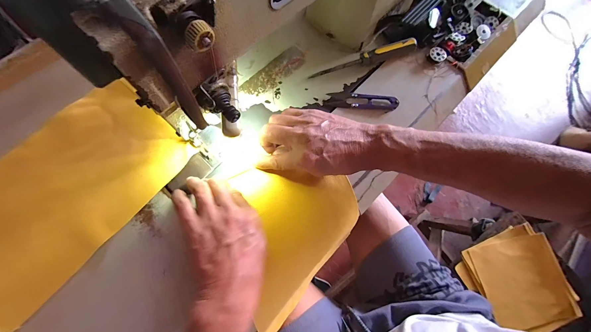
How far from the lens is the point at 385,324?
0.419 metres

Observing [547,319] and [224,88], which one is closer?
[224,88]

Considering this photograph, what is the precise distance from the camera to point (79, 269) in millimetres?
291

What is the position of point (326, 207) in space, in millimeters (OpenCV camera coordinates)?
(38, 52, 323)

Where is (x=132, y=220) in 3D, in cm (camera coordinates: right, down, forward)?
(-19.7, 6.6, 31.1)

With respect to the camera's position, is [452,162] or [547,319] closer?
[452,162]

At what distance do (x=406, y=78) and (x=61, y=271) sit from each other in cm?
51.0

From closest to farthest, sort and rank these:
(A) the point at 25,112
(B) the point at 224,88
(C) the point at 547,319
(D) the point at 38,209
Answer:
(B) the point at 224,88, (D) the point at 38,209, (A) the point at 25,112, (C) the point at 547,319

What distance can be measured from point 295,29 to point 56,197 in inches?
15.61

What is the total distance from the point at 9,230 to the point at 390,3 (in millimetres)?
544

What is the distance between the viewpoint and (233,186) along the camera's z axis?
0.321 meters

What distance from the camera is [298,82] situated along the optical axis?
37.9 cm

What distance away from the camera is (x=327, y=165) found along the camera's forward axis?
0.279 meters

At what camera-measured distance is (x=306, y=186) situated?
1.076ft

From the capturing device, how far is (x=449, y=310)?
1.371 feet

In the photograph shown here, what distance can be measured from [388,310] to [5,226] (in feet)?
1.733

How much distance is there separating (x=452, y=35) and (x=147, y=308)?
1.866 feet

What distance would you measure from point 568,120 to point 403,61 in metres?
1.457

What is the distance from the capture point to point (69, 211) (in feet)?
1.010

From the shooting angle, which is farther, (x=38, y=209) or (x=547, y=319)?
(x=547, y=319)

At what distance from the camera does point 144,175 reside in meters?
0.329

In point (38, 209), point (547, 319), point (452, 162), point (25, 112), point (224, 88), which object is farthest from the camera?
point (547, 319)

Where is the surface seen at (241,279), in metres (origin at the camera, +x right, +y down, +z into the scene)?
(-0.049, 0.105, 0.236)
